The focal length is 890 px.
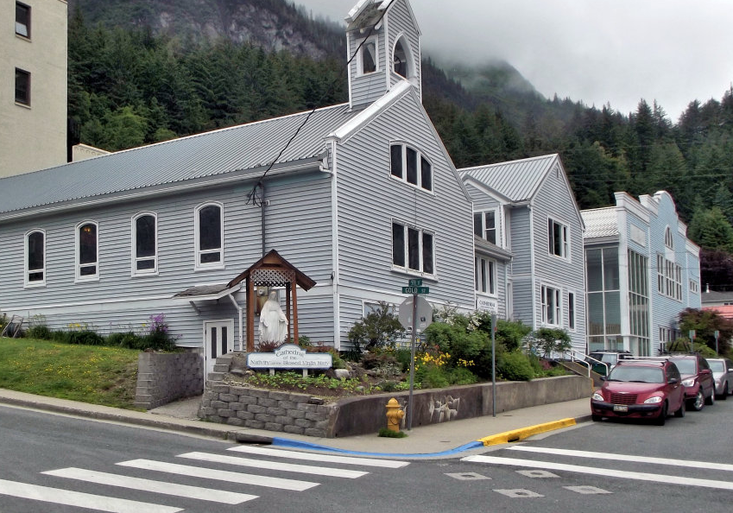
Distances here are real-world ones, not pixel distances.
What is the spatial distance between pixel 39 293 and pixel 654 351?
36707 millimetres

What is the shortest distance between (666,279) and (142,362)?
146 ft

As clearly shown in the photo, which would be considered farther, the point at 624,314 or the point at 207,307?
the point at 624,314

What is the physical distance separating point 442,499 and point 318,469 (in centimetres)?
273

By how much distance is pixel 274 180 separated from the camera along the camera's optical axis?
78.8 ft

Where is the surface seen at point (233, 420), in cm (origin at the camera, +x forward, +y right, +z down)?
(1766, -265, 326)

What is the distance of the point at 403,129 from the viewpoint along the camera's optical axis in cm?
2753

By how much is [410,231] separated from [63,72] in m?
25.2

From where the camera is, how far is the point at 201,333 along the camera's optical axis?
2450cm

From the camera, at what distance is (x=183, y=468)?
12.5 metres

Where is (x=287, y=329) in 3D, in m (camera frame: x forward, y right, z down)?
(21.11, -1.87, 1.74)

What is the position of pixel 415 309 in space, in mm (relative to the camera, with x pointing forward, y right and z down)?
(17647, 969, 1049)

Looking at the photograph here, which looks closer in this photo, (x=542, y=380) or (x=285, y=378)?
(x=285, y=378)

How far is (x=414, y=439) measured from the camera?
56.3ft

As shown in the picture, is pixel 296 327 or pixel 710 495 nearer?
pixel 710 495

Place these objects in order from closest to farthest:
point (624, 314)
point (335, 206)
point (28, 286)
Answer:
point (335, 206), point (28, 286), point (624, 314)

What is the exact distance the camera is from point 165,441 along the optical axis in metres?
15.4

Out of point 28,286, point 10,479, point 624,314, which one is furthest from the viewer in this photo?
point 624,314

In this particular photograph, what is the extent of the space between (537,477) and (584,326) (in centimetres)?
3172

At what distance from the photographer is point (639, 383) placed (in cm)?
2244

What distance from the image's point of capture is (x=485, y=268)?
35641mm

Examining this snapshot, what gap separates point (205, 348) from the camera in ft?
79.9

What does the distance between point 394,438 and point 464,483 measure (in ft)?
16.4
